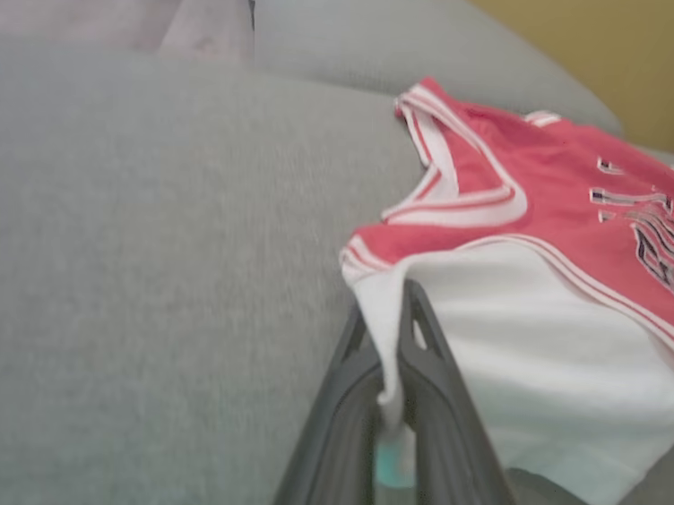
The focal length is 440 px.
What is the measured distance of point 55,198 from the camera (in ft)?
0.595

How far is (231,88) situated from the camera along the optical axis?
0.983 ft

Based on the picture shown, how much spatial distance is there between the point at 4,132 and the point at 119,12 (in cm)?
153.1

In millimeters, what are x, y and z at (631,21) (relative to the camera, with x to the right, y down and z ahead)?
(529, -420, 725)

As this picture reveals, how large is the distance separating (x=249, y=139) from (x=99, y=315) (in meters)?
0.131

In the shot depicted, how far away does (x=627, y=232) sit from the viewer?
226 mm

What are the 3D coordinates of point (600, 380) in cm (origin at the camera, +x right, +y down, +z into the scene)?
(7.7, 3.7, 11.8)

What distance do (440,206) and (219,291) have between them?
116mm

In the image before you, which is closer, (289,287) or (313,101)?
(289,287)

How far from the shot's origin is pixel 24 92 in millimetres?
240

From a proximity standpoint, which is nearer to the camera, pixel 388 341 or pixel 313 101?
pixel 388 341

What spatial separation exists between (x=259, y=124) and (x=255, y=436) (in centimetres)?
18.6

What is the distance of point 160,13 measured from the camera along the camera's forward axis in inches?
60.25

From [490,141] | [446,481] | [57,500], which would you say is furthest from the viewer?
[490,141]

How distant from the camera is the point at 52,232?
0.168 metres

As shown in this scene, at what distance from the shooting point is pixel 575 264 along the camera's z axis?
0.192m

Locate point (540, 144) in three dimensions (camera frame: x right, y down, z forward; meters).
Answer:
(0.146, -0.079, 0.302)

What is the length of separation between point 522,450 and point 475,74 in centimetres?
57.8

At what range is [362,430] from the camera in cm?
6.7

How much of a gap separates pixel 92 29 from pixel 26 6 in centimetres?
21.3

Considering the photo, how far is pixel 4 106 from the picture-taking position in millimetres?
226

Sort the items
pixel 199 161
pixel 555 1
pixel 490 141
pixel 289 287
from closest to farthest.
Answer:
pixel 289 287
pixel 199 161
pixel 490 141
pixel 555 1

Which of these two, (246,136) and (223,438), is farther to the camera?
(246,136)
